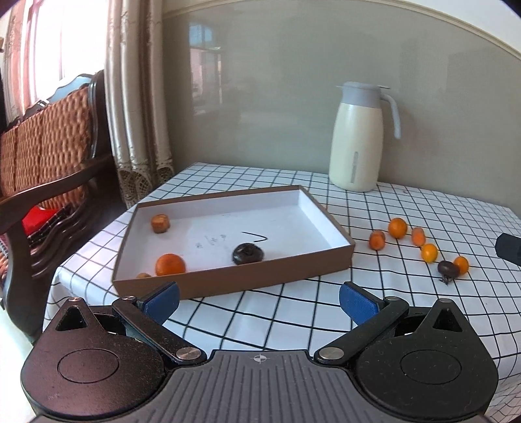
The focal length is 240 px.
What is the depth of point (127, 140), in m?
0.64
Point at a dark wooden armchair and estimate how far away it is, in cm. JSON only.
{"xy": [57, 162], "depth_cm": 72.3}
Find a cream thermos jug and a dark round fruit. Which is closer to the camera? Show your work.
Cream thermos jug: at (357, 144), depth ≈ 50.6 cm
Dark round fruit: at (246, 253), depth ≈ 33.1 cm
Comparison: 33.1 < 50.6
Closer: dark round fruit
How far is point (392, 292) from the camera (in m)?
0.29
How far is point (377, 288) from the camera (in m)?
0.30
